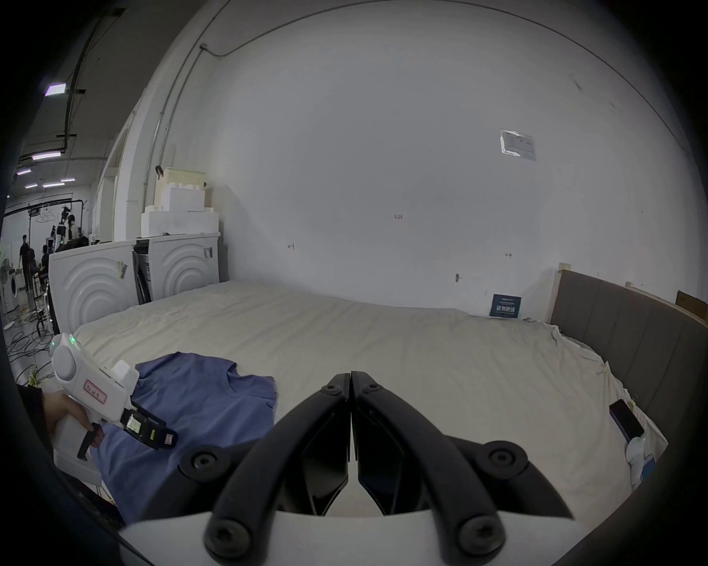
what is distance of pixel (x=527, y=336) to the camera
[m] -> 0.667 m
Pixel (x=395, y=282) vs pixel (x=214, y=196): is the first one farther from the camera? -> No
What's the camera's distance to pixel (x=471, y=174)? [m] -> 0.878 m
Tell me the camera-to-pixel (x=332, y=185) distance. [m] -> 1.109 m
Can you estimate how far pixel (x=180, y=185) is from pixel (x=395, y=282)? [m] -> 1.495 m
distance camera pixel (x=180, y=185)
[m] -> 0.943 m
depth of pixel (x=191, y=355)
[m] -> 0.454 m
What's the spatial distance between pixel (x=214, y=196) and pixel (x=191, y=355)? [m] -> 1.525 m
